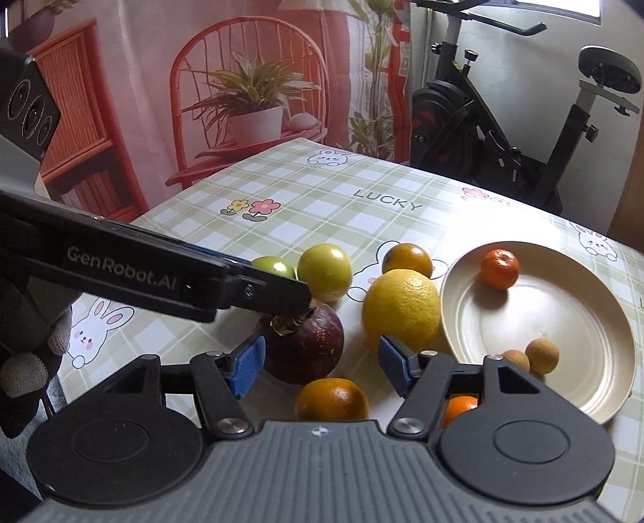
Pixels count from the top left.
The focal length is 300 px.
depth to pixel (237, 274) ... 12.0 cm.
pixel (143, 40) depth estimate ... 41.4 cm.
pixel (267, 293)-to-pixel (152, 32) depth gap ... 27.9 cm.
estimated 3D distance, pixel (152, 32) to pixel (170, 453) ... 71.6 cm.
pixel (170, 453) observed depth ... 4.4 cm.
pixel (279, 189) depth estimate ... 42.6 cm.
